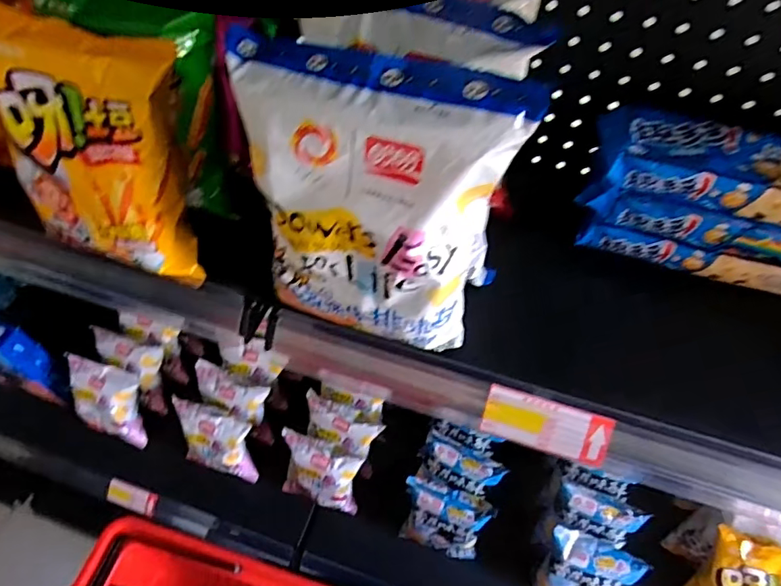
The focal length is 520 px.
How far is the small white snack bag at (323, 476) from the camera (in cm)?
86.3
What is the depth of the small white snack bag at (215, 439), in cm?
89.1
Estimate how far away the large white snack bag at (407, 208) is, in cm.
33.7
